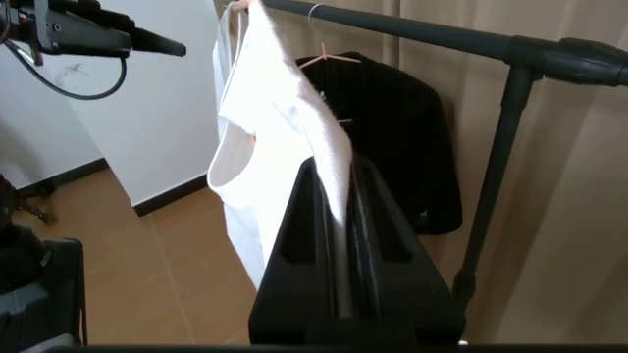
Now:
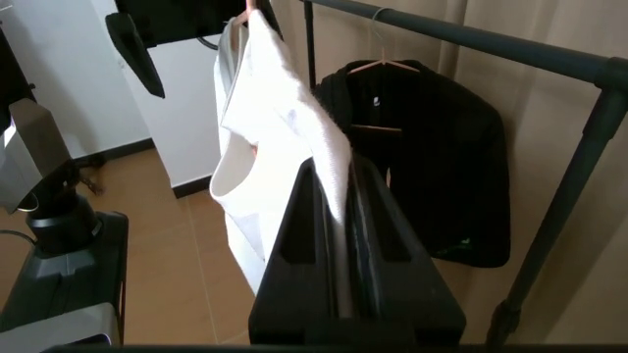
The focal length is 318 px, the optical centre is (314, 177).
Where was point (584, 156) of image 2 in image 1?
[506, 127]
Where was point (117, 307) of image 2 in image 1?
[77, 335]
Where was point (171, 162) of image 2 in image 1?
[128, 181]
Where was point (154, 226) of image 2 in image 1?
[118, 249]
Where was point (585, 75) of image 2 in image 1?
[496, 54]
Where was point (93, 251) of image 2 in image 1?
[44, 283]
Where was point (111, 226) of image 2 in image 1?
[62, 253]
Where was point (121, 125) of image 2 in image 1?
[67, 147]
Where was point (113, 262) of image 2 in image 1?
[69, 290]
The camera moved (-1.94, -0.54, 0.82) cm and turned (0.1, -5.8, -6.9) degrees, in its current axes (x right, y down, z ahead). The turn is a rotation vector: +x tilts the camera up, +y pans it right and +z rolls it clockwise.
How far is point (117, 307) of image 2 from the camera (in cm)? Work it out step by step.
In image 1: (77, 335)
Lens distortion: small
With the camera's turn undone = (77, 335) rotated by (-0.1, 5.8, 6.9) degrees = (108, 299)
Shift in x = 108 − 117 = -9 px, too small to triangulate
Depth ≈ 45.1 cm
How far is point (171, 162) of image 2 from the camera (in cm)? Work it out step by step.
In image 1: (128, 181)
Lens distortion: small
With the camera's turn undone = (128, 181) rotated by (-0.1, 5.8, 6.9) degrees = (170, 162)
Shift in x = 170 − 171 = -1 px, too small to triangulate
Depth ≈ 207.0 cm
